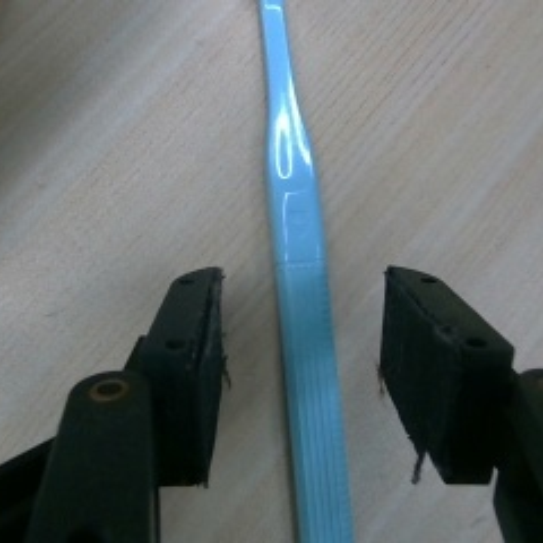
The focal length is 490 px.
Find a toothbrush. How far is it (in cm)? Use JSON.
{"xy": [313, 392], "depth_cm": 11.6}
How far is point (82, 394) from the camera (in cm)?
6.6
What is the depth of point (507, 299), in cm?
12.8
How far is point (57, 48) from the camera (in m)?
0.118
